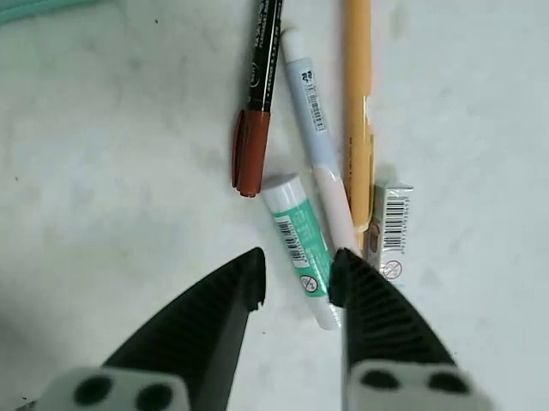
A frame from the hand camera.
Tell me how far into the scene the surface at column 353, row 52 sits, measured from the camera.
7.3 inches
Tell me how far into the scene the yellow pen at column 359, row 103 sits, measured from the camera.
7.5 inches
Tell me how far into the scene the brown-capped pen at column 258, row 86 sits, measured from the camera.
6.9 inches
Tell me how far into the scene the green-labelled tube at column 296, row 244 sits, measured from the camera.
7.4 inches
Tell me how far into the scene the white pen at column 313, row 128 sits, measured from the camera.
7.4 inches
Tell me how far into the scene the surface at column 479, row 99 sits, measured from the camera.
8.0 inches
